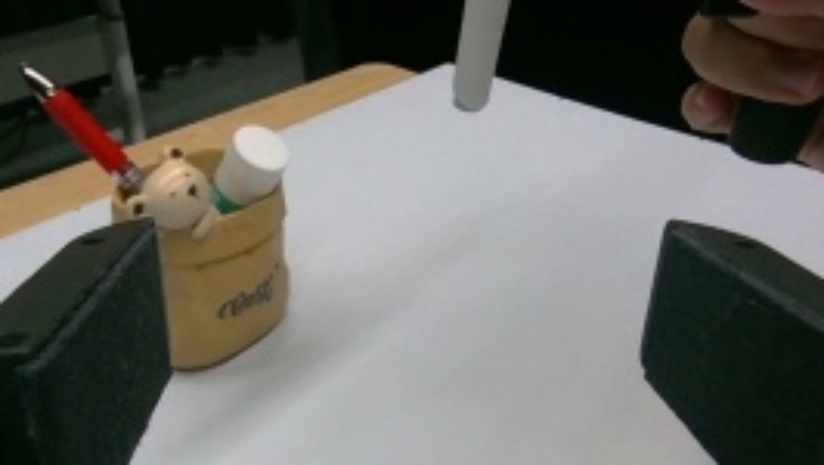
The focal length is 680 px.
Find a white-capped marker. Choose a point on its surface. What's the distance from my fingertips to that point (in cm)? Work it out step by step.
Where the fingertips would meet: pixel (389, 262), depth ~ 10.8 cm
White-capped marker: pixel (252, 165), depth ~ 27.9 cm
Forward = object depth - fingertip depth = 27.9 - 10.8 = 17.1 cm
Right of the fingertips ~ -4.9 cm
Down from the fingertips ~ -4.8 cm
Total distance = sqrt(forward**2 + right**2 + down**2) = sqrt(17.1**2 + (-4.9)**2 + (-4.8)**2) = 18.4 cm
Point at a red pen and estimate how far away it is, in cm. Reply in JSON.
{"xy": [75, 122], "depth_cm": 28.1}
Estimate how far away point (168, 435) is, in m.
0.289
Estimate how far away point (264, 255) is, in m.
0.307
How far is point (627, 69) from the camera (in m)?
0.956
